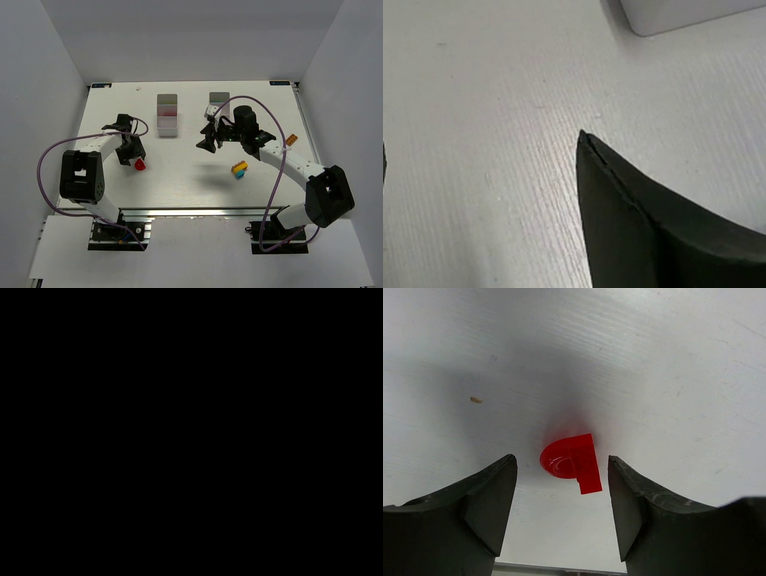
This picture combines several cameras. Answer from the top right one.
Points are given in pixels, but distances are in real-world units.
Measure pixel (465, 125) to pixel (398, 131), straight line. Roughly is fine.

approx. 5 cm

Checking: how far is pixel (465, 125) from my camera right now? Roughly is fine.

approx. 34 cm

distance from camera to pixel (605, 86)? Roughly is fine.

approx. 36 cm

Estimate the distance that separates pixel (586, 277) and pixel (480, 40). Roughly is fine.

approx. 17 cm

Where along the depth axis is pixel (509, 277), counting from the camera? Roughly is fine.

approx. 32 cm

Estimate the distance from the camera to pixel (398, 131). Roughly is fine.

approx. 33 cm

